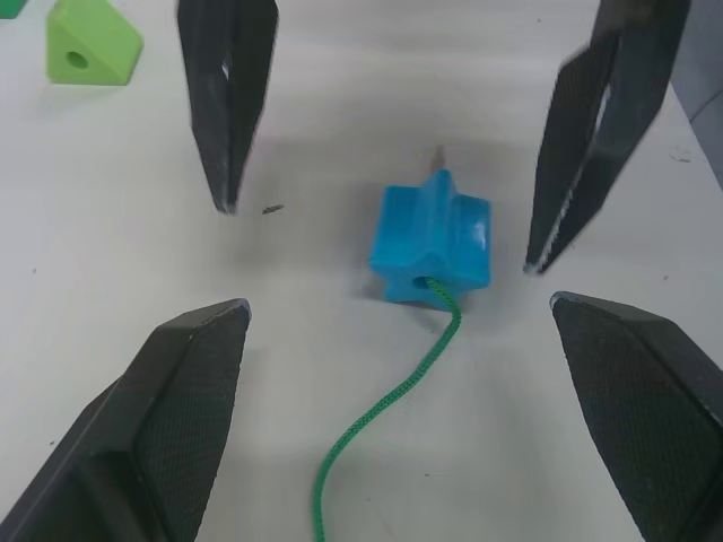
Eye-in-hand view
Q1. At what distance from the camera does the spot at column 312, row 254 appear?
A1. About 14.0cm.

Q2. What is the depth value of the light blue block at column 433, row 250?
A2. About 11.0cm.

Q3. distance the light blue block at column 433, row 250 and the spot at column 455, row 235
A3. About 1.3cm.

